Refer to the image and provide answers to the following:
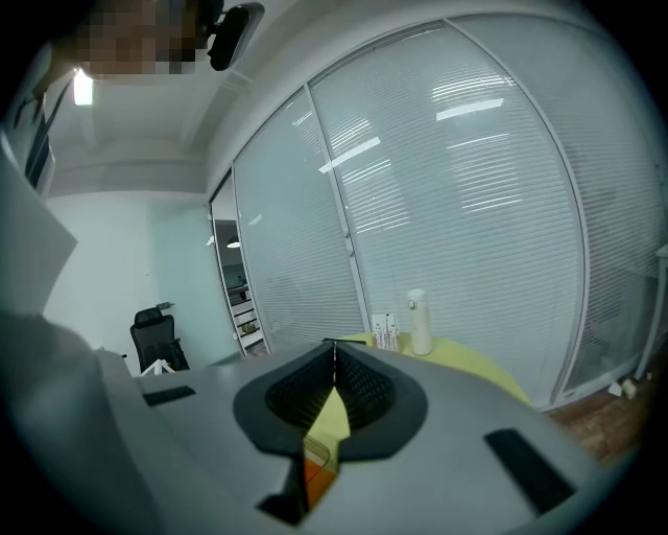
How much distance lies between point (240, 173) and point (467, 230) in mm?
1562

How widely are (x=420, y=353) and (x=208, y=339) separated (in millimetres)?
1829

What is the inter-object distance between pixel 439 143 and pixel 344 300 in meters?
0.828

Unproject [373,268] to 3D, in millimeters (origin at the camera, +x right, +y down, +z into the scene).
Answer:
(162, 16, 708)

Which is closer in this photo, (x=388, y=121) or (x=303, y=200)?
(x=388, y=121)

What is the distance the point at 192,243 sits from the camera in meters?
1.323

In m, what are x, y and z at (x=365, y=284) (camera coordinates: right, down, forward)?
(0.134, 0.096, 0.737)

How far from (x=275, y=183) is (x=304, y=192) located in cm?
27.1

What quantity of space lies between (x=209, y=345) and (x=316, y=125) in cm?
205.2

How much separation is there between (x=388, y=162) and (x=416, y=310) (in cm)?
59.7

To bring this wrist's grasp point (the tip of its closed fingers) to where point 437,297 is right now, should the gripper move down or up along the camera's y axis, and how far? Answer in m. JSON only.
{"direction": "down", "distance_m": 0.082}

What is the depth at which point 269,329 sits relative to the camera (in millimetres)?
1138

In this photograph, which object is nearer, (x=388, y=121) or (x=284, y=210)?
(x=388, y=121)

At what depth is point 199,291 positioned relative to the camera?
1.300 meters

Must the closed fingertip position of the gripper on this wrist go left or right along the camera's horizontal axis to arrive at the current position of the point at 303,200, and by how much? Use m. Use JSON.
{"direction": "left", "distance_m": 0.184}

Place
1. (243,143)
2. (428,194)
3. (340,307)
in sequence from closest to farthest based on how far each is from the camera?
(428,194) < (340,307) < (243,143)

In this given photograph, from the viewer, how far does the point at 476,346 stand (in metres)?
0.506

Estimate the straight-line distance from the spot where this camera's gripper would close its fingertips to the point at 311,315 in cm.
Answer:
86.1

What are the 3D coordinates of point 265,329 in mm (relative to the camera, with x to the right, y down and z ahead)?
(-582, 527, 1164)

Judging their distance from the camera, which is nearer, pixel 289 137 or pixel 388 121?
pixel 388 121

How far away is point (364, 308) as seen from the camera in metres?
0.746

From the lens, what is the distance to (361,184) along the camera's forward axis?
0.669m

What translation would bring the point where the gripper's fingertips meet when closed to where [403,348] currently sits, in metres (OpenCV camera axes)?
(0.229, 0.230, 0.369)

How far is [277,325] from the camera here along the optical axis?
1085 millimetres

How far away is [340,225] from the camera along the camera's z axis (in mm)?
752

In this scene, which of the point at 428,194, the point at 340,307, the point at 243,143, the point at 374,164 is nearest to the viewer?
the point at 428,194

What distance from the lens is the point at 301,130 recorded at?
2.547 ft
